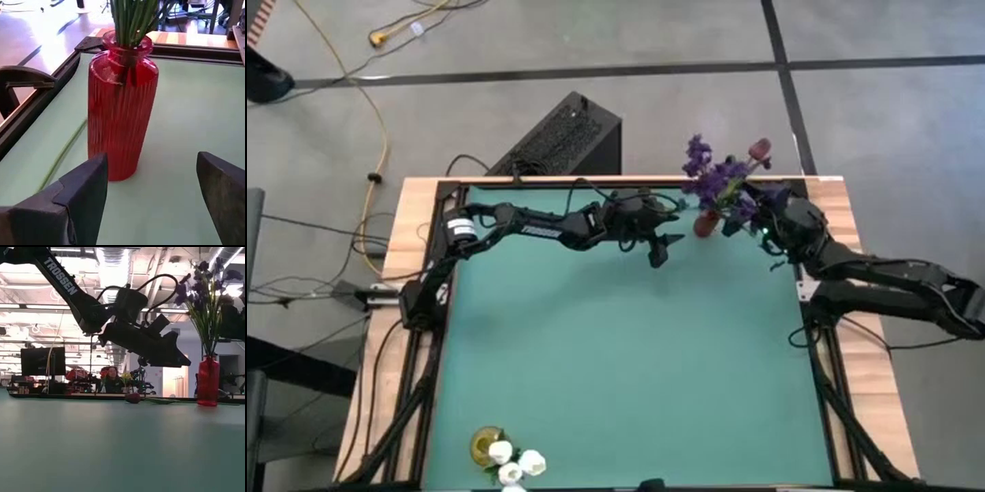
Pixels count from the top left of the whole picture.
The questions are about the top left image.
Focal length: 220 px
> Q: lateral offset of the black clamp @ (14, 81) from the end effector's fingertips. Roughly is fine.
18 cm left to line up with the black clamp @ (14, 81).
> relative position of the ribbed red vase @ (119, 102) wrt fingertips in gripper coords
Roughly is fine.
2 cm left, 2 cm up and 6 cm forward in the hand's frame.
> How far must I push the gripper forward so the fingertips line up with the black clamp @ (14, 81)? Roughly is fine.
21 cm along the approach axis.
